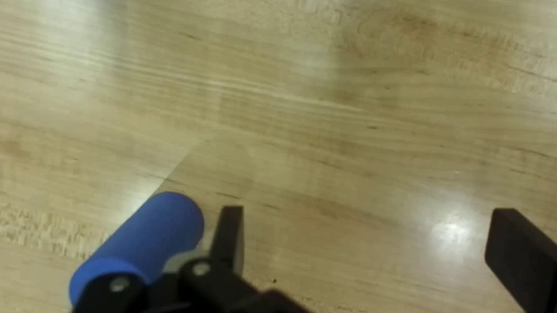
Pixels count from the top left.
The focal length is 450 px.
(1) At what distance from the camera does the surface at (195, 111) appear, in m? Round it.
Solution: It's 0.24 m away.
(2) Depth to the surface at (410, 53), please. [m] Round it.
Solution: That's 0.22 m.
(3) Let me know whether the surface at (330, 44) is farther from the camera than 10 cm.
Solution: yep
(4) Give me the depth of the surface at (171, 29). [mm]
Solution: 227 mm or so.
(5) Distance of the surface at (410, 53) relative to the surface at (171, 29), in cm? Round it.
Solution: Around 12 cm.
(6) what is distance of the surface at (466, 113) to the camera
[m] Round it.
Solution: Depth: 0.23 m.
